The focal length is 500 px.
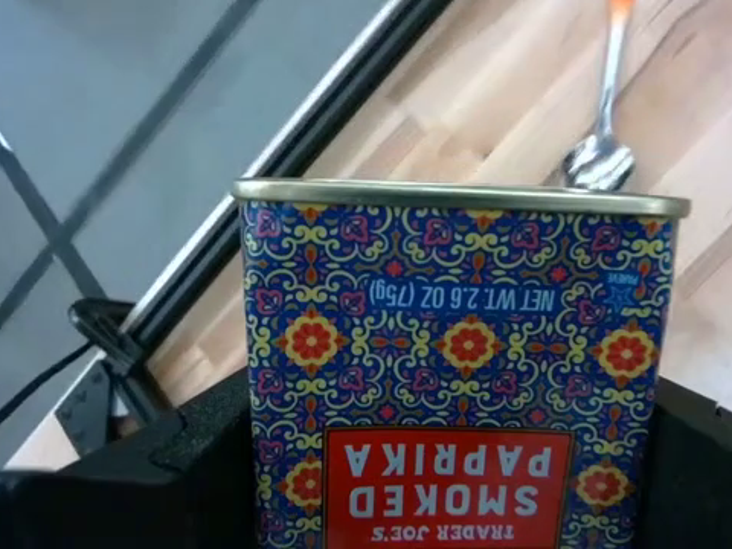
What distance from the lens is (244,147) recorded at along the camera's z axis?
5.002ft

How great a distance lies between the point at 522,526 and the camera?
0.244 feet

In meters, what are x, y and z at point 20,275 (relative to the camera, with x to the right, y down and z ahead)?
(-1.276, 0.003, 1.856)

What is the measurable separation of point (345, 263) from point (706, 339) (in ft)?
0.90

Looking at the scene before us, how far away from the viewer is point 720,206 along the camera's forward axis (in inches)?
10.49

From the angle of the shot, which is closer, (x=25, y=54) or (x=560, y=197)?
(x=560, y=197)

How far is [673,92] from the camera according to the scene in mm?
282

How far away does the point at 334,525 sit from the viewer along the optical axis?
7.4 cm

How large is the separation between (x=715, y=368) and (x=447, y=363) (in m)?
0.26

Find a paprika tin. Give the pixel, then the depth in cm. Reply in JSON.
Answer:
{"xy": [459, 366], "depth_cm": 7.0}

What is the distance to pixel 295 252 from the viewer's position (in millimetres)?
67

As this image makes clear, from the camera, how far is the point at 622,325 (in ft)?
0.23

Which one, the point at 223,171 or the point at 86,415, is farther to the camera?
the point at 223,171

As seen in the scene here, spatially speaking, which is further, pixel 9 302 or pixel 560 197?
pixel 9 302

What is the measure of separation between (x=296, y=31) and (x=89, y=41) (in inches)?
35.93

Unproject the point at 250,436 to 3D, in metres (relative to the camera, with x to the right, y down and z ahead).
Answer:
(-0.018, 0.025, 0.077)

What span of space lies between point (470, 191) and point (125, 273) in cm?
178.4

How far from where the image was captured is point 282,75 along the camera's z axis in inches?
58.95
